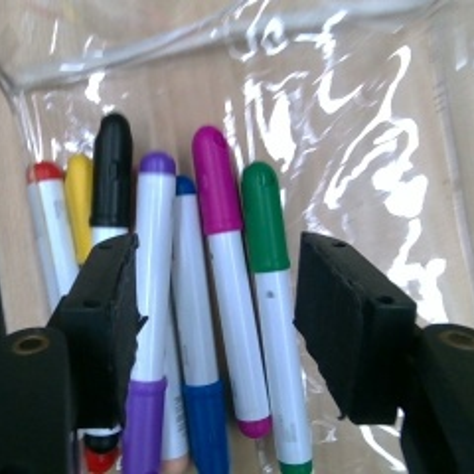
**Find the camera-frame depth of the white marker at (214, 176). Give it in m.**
0.179

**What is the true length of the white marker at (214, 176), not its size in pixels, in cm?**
13.2

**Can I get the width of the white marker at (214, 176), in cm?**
1.3

